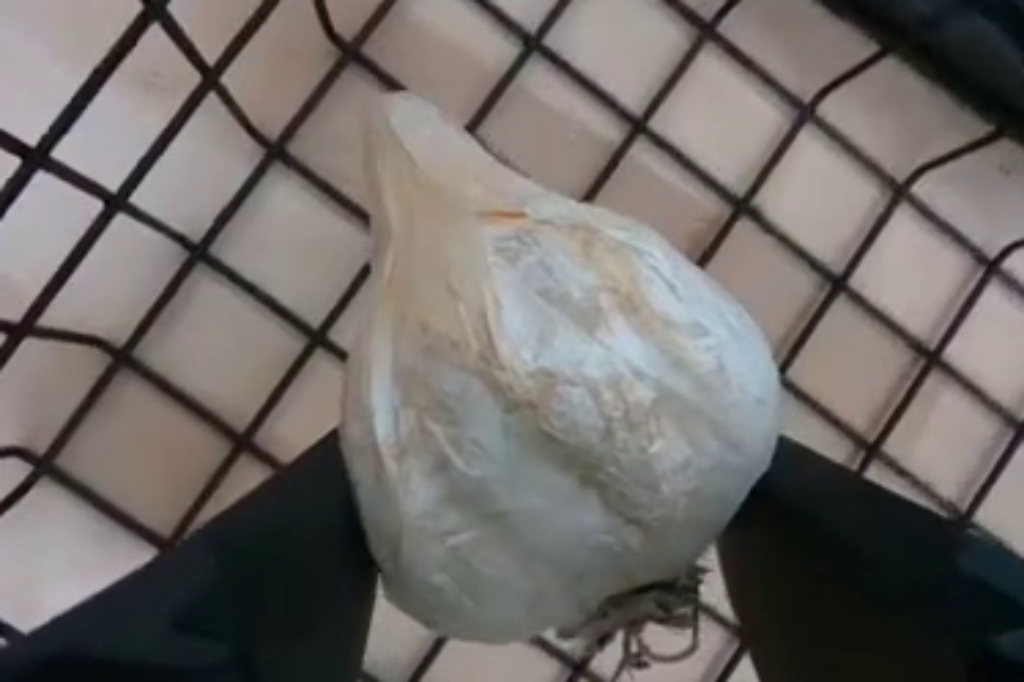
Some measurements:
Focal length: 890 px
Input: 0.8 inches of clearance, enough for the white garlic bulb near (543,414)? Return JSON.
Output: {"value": false}
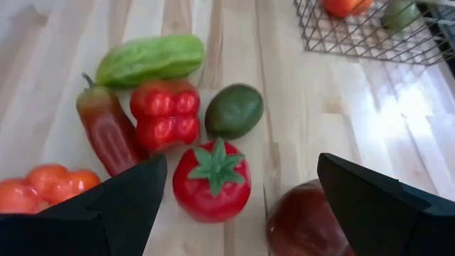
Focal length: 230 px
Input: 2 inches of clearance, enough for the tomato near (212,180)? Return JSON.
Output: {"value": false}
